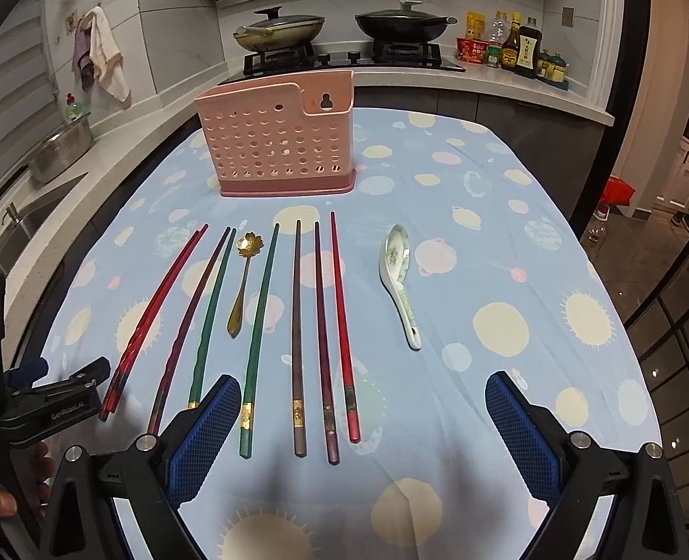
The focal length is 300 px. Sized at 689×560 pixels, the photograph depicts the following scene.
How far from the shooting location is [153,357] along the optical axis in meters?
0.23

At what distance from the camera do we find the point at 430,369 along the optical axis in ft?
0.69

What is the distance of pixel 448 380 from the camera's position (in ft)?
0.67

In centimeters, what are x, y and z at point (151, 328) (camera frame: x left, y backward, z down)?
(18.8, -24.9, 4.5)

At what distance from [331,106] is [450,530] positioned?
1.449ft

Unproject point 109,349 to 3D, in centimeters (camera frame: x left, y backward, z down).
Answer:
(24.2, -23.6, 6.6)

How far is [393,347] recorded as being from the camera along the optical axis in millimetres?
226

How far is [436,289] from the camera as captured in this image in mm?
259

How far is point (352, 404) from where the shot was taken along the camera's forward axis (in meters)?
0.20

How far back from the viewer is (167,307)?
10.44 inches

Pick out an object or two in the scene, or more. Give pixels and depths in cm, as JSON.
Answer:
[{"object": "gold spoon", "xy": [236, 316], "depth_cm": 25.0}, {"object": "pink holder", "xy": [277, 140], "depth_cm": 31.7}]

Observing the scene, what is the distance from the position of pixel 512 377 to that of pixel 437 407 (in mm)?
66

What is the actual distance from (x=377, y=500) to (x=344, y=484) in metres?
0.02

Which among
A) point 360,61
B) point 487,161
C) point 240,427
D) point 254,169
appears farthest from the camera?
point 360,61

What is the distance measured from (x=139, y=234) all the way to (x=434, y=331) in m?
0.38

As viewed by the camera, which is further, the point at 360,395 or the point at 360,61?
the point at 360,61

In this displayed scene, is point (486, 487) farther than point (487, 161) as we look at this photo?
No

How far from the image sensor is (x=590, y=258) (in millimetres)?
1175
